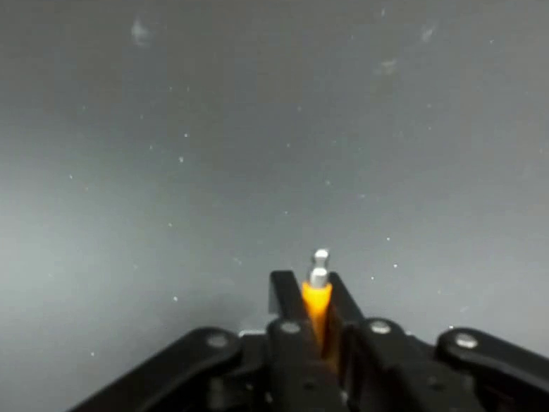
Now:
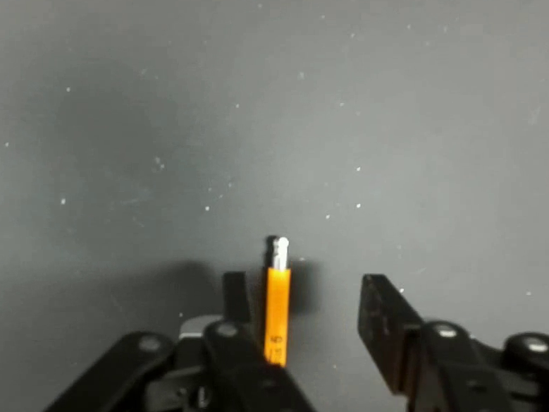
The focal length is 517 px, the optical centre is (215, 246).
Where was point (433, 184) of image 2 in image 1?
[452, 238]
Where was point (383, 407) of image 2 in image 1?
out of view
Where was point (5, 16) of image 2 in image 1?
[124, 188]
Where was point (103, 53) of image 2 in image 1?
[187, 197]
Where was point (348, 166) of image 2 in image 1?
[378, 237]
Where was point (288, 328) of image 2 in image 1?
hidden
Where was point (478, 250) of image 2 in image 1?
[510, 283]
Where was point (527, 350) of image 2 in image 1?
on the gripper
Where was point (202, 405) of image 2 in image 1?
on the gripper
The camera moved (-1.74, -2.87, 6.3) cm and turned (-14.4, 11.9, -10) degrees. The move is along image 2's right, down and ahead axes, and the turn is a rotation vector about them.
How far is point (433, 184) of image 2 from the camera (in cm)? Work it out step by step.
Same point in image 1: (452, 238)
Lens distortion: small
Corrected for the turn = (452, 238) rotated by (14.4, -11.9, 10) degrees = (345, 141)
Disparity in x = 345 - 433 = -88 px
Pixels from centre = 345 - 215 = 130 px
Depth = (focal length × move right - pixels from centre × move ahead) / disparity = (517 × (-1.74) - 130 × 6.3) / (-88) = (-899.58 - 819) / (-88) = -1718.58 / (-88) = 19.5 cm
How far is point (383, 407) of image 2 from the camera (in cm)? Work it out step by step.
Same point in image 1: out of view, so can't triangulate
Depth by eye ≈ 20.8 cm
